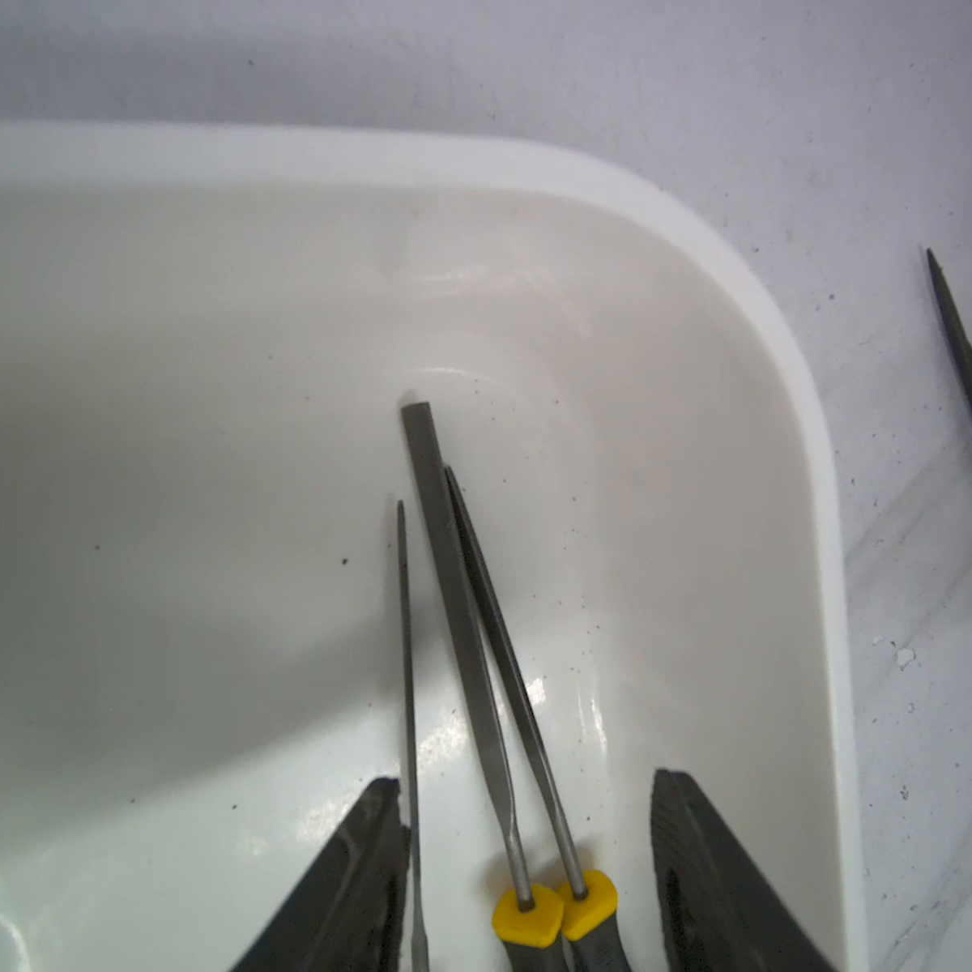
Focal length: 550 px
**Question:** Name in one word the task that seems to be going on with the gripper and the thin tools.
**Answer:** Sorting

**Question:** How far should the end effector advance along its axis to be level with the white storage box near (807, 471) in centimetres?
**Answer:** 1.6 cm

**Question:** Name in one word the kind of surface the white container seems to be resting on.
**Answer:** Tabletop

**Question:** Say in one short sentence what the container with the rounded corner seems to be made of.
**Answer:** It seems to be made of smooth white plastic.

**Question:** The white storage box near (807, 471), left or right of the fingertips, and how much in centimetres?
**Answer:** 4.7 cm right

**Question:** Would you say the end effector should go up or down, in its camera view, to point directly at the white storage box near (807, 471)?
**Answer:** up

